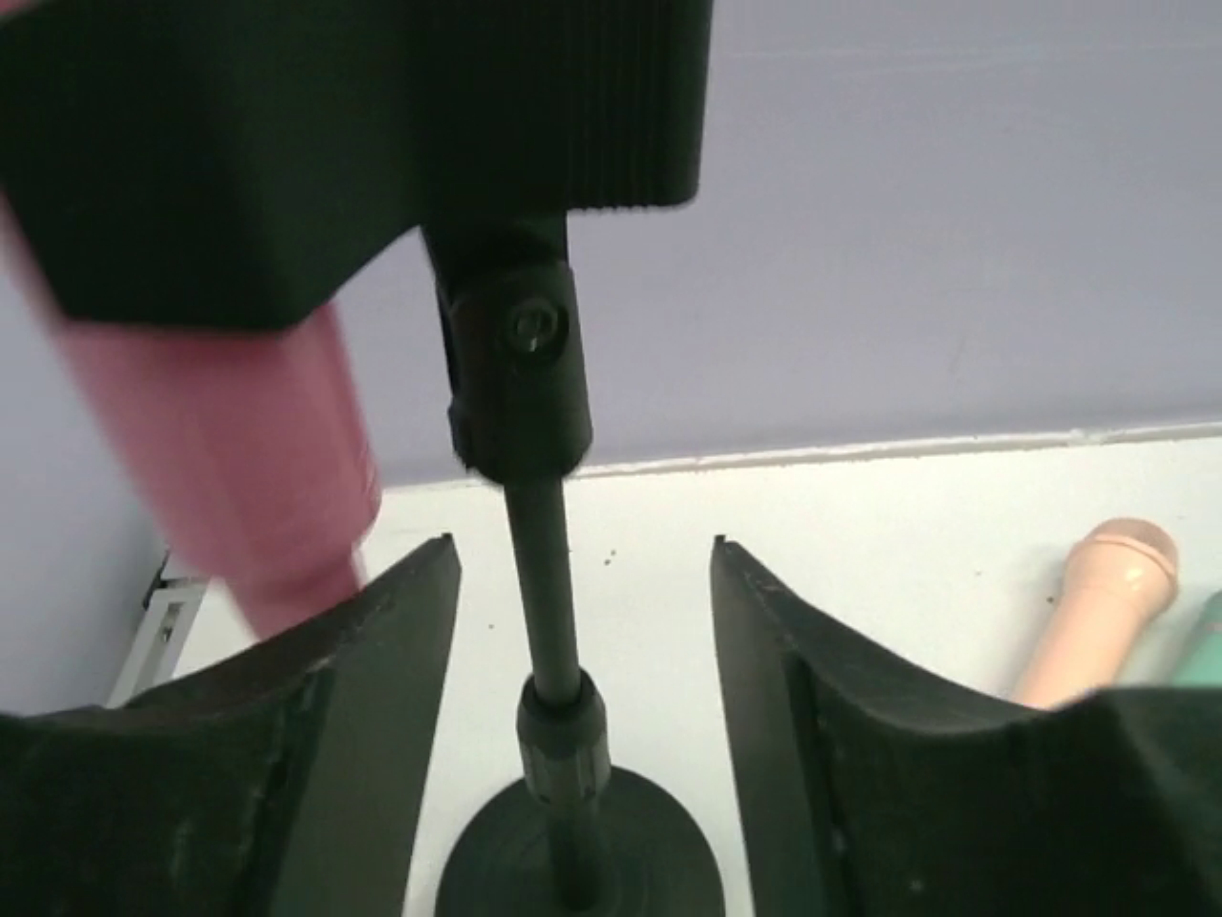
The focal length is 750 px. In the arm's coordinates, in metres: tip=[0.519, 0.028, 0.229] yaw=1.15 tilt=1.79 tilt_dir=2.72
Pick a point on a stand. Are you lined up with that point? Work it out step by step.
Stand: pixel (583, 839)
Going straight down, the gripper lands at: (584, 561)
Gap right in the picture ≈ -0.005 m
Gap up in the picture ≈ 0.008 m (measured parallel to the ground, though from here the point appears below the landing spot)
Picture right, in the arm's axes = (cos(yaw), sin(yaw)) = (cos(1.15), sin(1.15)) = (0.408, 0.913)
Picture up, in the arm's axes = (-sin(yaw), cos(yaw)) = (-0.913, 0.408)
Move = gap right · picture right + gap up · picture up = -0.005 · (0.408, 0.913) + 0.008 · (-0.913, 0.408) = (-0.009, -0.001) m
New position = tip + move = (0.519, 0.028) + (-0.009, -0.001) = (0.510, 0.027) m
Distance to move = √((-0.009)² + (-0.001)²) = 0.009 m
Lined up (within 0.02 m)? 0.009 < 0.02, so yes
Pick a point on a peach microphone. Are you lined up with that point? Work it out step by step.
Peach microphone: pixel (1117, 583)
Going straight down, the gripper lands at: (584, 561)
Gap right in the picture ≈ 0.248 m
Gap up in the picture ≈ 0.143 m (measured parallel to the ground, though from here the point appears below the landing spot)
Picture right, in the arm's axes = (cos(yaw), sin(yaw)) = (cos(1.15), sin(1.15)) = (0.408, 0.913)
Picture up, in the arm's axes = (-sin(yaw), cos(yaw)) = (-0.913, 0.408)
Move = gap right · picture right + gap up · picture up = 0.248 · (0.408, 0.913) + 0.143 · (-0.913, 0.408) = (-0.029, 0.285) m
New position = tip + move = (0.519, 0.028) + (-0.029, 0.285) = (0.490, 0.313) m
Distance to move = √((-0.029)² + 0.285²) = 0.286 m
Lined up (within 0.02 m)? 0.286 ≥ 0.02, so no
